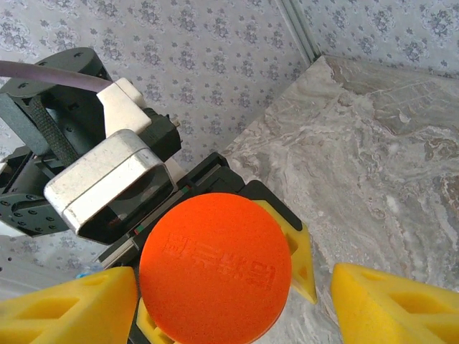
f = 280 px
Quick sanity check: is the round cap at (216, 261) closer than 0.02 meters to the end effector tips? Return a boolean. True
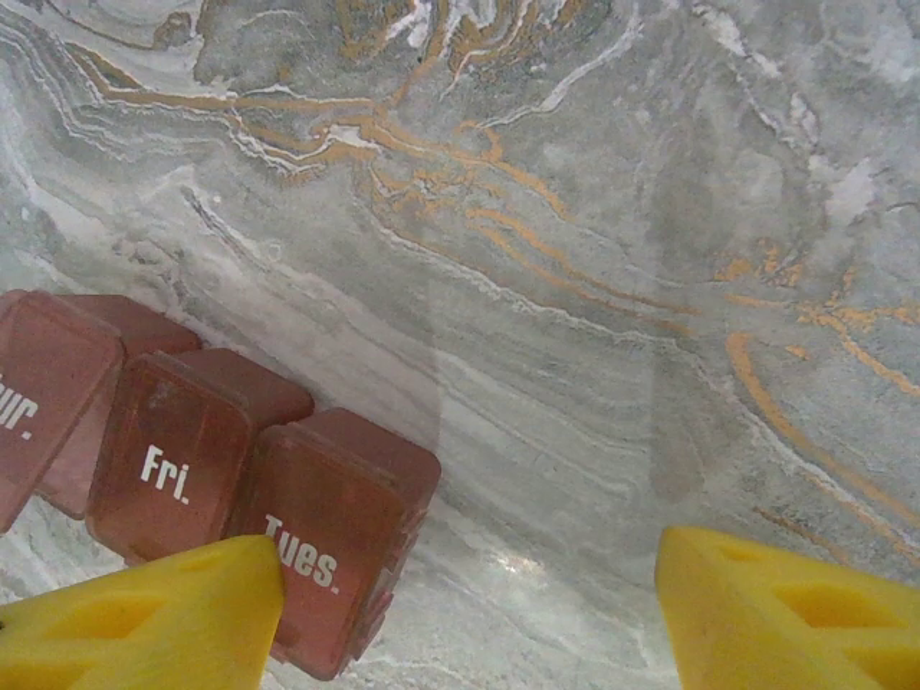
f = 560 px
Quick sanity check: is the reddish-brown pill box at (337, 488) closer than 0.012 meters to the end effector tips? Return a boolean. False
